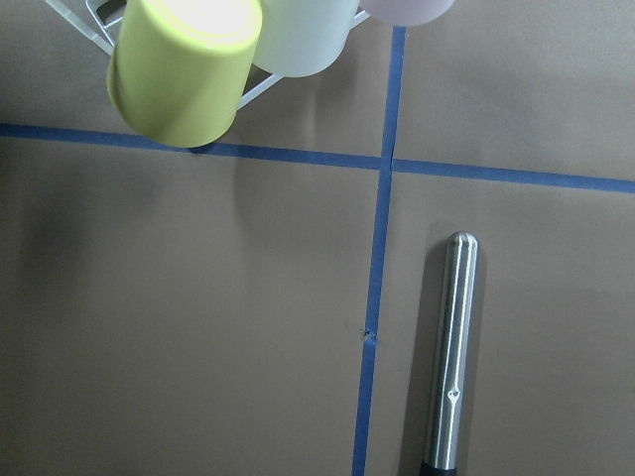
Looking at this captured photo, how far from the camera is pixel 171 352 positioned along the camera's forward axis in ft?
1.166

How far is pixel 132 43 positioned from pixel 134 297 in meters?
0.203

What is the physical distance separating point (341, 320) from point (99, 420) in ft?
0.665

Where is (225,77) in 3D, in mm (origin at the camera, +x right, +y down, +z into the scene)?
(-45, -79, 224)

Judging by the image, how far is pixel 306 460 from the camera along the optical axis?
0.356 meters

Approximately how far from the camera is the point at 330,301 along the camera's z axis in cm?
35.5

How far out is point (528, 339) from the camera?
35.5 centimetres

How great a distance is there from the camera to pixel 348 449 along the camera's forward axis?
1.168 ft

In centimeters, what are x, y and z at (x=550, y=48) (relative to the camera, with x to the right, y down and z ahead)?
(17.8, -14.8, 35.4)

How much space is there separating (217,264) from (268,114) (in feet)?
0.399

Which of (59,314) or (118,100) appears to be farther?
(59,314)

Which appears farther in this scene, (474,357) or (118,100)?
(474,357)

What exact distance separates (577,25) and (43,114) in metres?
0.418

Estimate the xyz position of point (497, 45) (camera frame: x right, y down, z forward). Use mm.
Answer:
(138, -150, 354)

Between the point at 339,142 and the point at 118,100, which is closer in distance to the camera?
the point at 118,100

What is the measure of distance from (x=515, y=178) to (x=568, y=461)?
0.731ft

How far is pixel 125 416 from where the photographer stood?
14.02 inches

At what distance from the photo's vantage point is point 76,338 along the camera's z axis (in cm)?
35.6

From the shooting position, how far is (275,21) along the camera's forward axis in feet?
0.759

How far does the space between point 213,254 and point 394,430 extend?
19.5 cm

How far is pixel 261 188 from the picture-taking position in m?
0.355
